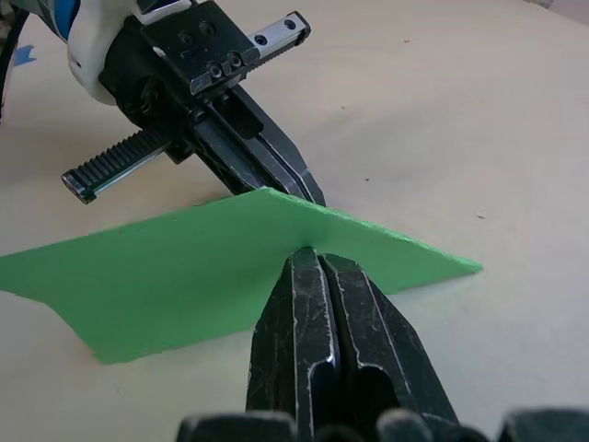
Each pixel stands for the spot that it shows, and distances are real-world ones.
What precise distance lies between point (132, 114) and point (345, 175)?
0.103 meters

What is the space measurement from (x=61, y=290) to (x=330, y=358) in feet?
0.290

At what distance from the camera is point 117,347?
0.413 ft

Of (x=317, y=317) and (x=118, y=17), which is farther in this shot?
(x=118, y=17)

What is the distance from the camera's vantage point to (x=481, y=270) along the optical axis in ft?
0.463

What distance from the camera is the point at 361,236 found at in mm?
106

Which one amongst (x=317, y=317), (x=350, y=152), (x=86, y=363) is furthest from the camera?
(x=350, y=152)

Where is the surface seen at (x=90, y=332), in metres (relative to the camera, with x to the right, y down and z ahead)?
(-0.068, 0.038, 0.118)

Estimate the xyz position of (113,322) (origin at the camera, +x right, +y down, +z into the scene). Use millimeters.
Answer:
(-60, 34, 117)

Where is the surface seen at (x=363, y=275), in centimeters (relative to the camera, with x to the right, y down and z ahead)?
(1.5, 1.2, 7.7)

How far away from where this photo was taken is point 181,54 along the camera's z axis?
121 millimetres

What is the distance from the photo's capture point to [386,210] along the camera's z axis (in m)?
0.168

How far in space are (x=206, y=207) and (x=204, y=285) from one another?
1.29 inches

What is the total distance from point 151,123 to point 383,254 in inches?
3.86

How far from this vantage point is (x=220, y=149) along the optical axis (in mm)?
133

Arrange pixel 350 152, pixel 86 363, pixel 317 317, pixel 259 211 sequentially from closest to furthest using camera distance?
pixel 317 317, pixel 259 211, pixel 86 363, pixel 350 152

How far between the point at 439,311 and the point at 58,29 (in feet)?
0.574

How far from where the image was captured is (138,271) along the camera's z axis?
0.343 feet

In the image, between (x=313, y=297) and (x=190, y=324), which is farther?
(x=190, y=324)

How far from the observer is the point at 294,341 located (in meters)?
0.060

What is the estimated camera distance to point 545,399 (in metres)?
0.110

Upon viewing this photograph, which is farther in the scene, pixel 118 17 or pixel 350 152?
pixel 350 152

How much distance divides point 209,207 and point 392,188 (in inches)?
4.43
